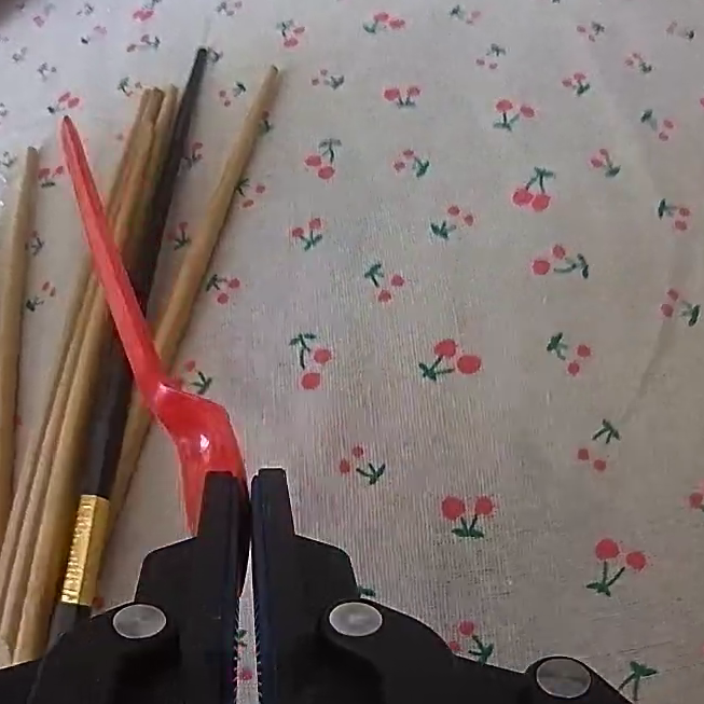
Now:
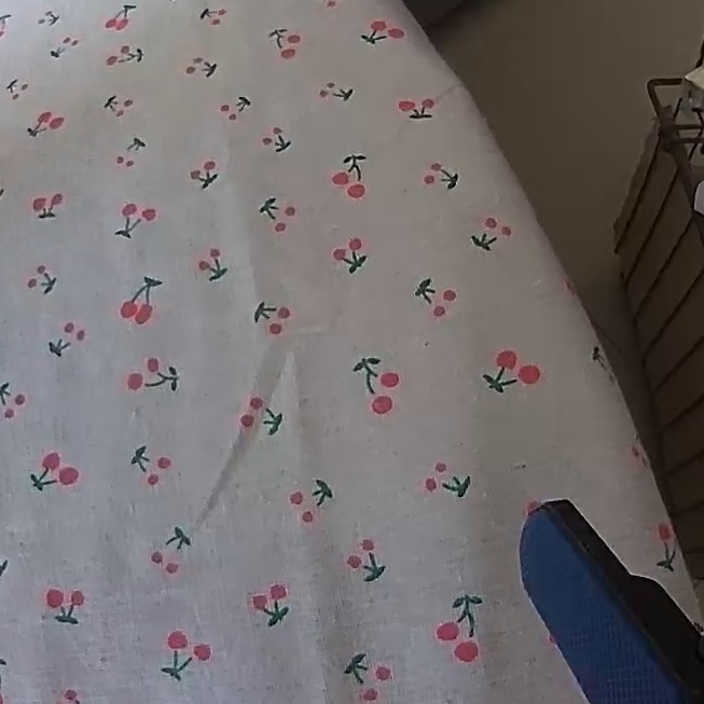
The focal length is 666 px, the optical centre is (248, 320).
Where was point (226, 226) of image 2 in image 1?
[611, 130]
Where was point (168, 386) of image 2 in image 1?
[579, 273]
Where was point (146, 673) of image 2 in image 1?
[567, 591]
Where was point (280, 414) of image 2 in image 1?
[697, 306]
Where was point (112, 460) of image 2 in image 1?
[523, 347]
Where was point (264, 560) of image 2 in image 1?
[698, 453]
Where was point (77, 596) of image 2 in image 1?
[483, 503]
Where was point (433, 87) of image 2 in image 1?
out of view
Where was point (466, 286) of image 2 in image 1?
out of view
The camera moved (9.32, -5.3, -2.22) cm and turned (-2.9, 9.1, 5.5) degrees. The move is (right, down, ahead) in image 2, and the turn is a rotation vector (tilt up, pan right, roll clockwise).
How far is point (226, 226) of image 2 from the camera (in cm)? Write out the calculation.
Match in image 1: (611, 130)
Lens distortion: too large to triangulate
Estimated depth ≈ 23.4 cm
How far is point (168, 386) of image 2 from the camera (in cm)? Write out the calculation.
Match in image 1: (579, 273)
Lens distortion: too large to triangulate
Estimated depth ≈ 21.5 cm
